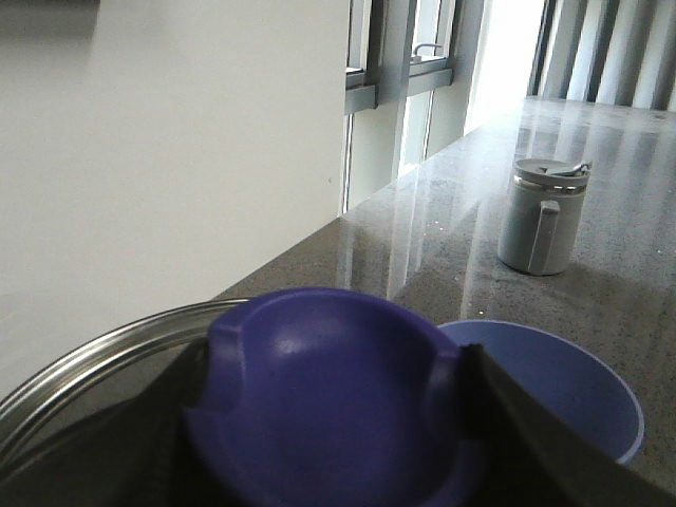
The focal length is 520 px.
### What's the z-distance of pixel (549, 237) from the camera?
60.5 centimeters

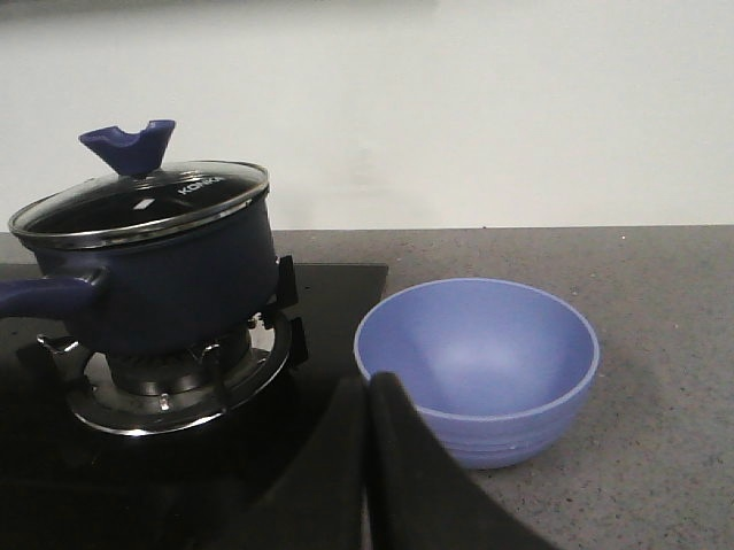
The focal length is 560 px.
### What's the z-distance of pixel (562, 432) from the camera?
32.3 centimeters

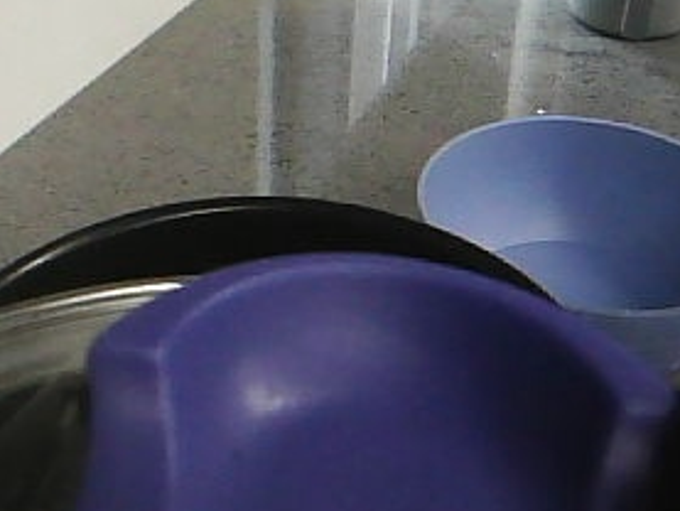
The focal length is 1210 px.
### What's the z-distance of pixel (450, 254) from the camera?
35.5 centimeters

